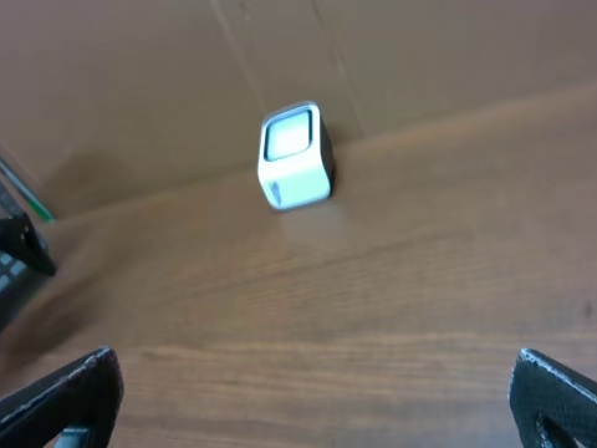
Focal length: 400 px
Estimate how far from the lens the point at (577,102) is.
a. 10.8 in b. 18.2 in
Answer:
b.
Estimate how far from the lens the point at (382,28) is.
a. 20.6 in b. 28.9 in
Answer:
a.
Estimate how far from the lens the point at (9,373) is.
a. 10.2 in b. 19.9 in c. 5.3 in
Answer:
b.
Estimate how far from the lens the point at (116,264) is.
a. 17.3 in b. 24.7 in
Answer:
b.
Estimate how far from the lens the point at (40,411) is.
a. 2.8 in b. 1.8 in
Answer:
a.
